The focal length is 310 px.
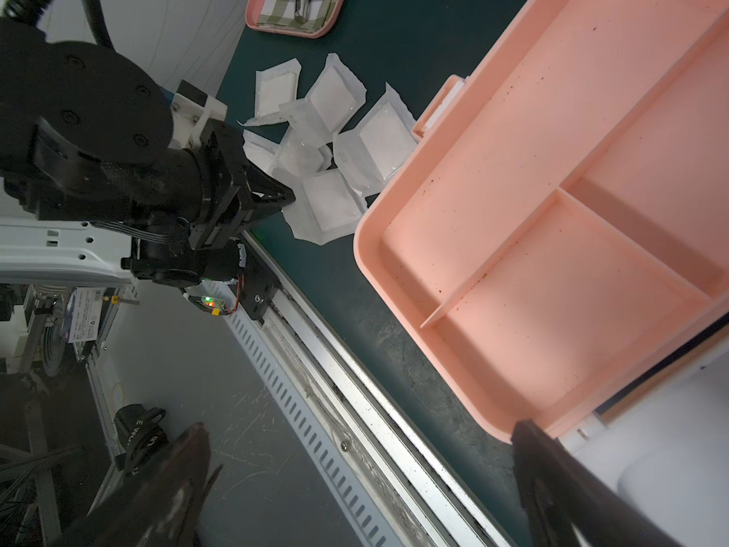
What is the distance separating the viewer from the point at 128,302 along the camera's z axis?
2.257 feet

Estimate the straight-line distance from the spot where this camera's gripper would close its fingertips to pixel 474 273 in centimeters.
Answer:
12.3

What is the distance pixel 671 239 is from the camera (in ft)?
0.504

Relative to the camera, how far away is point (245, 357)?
45.9 centimetres

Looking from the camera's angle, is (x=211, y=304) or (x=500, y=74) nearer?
(x=500, y=74)

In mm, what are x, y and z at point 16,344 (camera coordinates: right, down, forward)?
(-1228, 233, 1038)

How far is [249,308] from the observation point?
449 millimetres

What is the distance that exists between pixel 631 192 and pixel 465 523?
0.918ft

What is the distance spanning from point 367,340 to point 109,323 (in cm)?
73.3

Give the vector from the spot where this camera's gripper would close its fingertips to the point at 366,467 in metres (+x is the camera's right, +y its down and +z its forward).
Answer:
(0.005, 0.147, 0.241)

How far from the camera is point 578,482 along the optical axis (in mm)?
70

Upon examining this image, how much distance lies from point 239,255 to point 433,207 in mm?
341

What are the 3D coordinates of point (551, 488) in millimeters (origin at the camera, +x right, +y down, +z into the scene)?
(46, 50, 78)

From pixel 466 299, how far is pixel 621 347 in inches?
3.05

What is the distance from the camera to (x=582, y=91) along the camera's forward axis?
0.178 meters

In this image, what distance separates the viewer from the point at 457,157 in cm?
21.0

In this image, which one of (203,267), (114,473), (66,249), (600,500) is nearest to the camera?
(600,500)

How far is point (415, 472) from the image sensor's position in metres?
0.311

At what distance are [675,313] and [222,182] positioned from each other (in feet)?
0.929

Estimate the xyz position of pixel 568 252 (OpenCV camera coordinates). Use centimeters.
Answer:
(11.2, -1.1, 17.4)

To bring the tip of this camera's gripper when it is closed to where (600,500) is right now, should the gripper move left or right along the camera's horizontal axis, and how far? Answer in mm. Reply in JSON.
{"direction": "right", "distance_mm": 51}

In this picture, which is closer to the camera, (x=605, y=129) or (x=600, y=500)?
(x=600, y=500)

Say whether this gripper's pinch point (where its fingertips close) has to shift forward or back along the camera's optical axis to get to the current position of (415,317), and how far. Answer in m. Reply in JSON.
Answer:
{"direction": "forward", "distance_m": 0.106}

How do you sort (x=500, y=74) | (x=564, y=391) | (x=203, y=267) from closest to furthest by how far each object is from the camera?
1. (x=564, y=391)
2. (x=500, y=74)
3. (x=203, y=267)

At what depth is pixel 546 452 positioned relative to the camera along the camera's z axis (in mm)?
81

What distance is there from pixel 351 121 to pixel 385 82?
0.059m

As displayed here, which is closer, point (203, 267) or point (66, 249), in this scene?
point (66, 249)
